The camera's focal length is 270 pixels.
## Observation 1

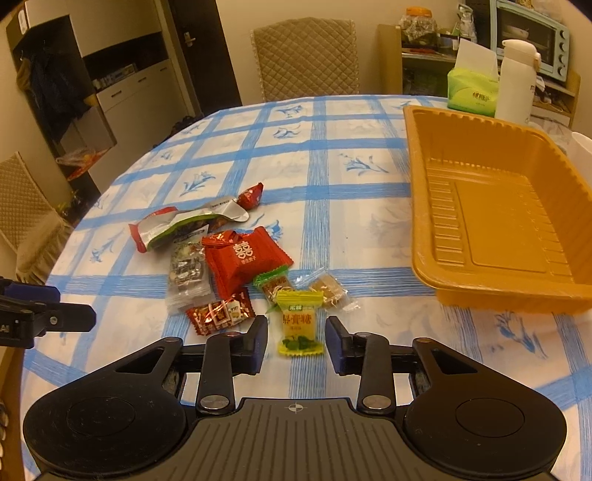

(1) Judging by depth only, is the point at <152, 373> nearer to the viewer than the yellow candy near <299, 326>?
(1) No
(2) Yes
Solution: (2) Yes
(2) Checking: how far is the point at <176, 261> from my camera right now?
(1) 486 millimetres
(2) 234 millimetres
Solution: (2) 234 millimetres
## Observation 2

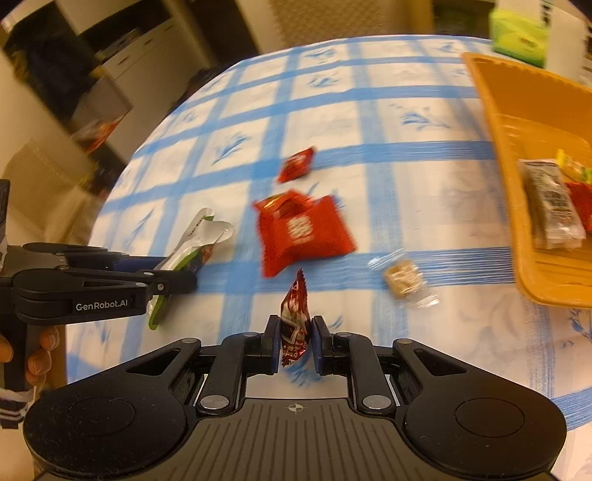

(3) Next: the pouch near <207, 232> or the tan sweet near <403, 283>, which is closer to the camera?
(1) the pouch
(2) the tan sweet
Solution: (2) the tan sweet
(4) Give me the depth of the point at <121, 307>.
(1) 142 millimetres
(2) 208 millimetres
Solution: (1) 142 millimetres
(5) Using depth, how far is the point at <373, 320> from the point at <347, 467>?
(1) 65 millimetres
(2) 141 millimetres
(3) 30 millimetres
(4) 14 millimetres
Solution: (2) 141 millimetres
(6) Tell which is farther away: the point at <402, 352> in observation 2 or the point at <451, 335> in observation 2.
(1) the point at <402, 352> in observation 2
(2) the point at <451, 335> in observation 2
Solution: (2) the point at <451, 335> in observation 2
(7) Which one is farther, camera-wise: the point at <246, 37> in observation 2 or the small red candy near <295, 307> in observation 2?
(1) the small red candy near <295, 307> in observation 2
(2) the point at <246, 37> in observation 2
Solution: (2) the point at <246, 37> in observation 2
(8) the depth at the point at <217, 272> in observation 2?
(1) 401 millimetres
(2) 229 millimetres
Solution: (2) 229 millimetres
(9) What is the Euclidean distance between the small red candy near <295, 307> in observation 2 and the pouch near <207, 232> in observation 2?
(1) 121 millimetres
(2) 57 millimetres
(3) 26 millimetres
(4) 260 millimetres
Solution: (1) 121 millimetres
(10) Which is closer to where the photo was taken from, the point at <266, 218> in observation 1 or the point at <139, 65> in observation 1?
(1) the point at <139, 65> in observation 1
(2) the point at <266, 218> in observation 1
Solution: (2) the point at <266, 218> in observation 1
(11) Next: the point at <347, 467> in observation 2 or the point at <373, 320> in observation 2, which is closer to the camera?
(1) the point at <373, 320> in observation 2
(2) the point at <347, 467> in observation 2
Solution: (2) the point at <347, 467> in observation 2
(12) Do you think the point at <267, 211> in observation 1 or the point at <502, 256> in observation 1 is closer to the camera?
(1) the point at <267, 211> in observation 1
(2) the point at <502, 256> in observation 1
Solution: (2) the point at <502, 256> in observation 1
